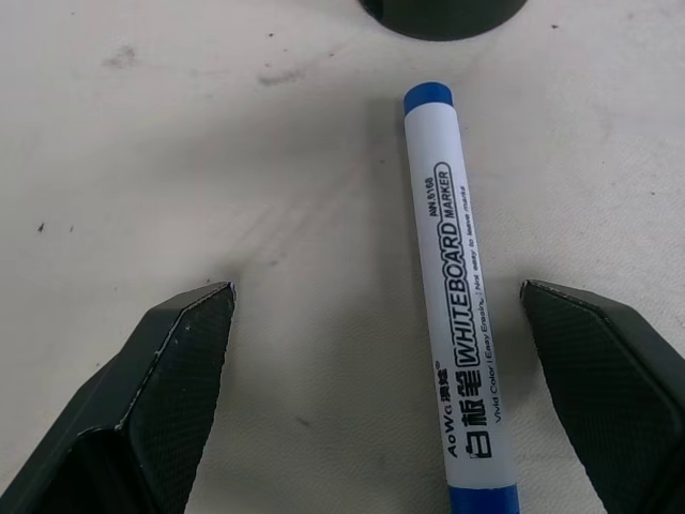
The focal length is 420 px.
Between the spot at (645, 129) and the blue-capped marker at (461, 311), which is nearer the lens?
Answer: That's the blue-capped marker at (461, 311).
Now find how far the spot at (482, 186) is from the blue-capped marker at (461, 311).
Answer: Around 41 millimeters, point to point.
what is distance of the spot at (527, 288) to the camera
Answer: Estimated at 94 millimeters.
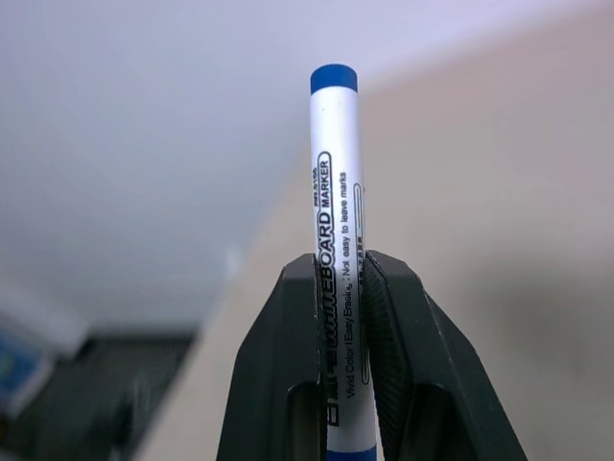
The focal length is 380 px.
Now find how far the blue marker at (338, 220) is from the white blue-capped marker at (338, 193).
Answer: Around 7 millimeters, point to point.
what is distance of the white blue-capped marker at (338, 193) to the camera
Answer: Estimated at 92 millimeters.
